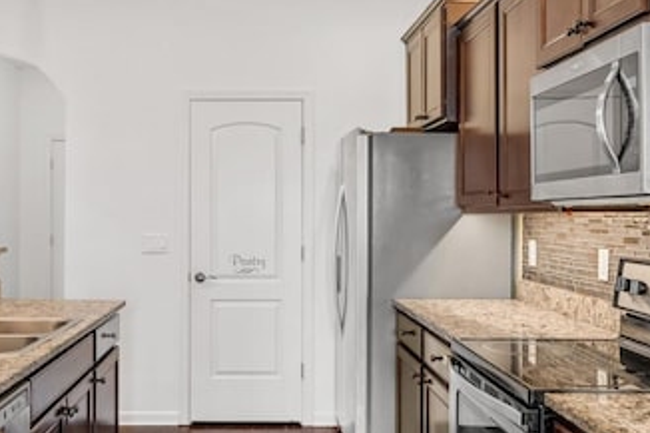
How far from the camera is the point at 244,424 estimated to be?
458 cm

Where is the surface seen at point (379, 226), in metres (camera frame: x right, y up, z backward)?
(0.26, -0.05, -3.72)

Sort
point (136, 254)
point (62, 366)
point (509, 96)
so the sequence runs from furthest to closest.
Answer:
point (136, 254) → point (509, 96) → point (62, 366)

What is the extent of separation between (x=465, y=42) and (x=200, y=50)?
1.72 meters

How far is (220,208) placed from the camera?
15.1 feet

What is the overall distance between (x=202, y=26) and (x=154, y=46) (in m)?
0.32

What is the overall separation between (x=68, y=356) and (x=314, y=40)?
2.74 metres

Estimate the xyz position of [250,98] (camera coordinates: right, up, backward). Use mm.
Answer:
(-467, 724, -4593)

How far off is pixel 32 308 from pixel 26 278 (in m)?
3.50

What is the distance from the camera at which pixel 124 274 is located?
14.9ft

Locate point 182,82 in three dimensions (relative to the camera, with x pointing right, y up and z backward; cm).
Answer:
(-88, 82, -455)

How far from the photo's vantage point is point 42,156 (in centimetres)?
644

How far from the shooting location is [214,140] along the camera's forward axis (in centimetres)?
458

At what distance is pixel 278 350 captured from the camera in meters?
4.62

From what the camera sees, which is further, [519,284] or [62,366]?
[519,284]

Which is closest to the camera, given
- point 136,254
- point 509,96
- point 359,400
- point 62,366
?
point 62,366

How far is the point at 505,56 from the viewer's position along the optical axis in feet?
10.3

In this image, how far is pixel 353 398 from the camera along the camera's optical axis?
150 inches

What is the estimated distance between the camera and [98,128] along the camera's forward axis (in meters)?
4.51

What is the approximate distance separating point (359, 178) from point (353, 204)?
137 millimetres

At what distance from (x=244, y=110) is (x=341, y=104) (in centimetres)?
60

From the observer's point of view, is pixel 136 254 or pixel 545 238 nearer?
pixel 545 238

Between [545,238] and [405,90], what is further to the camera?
[405,90]
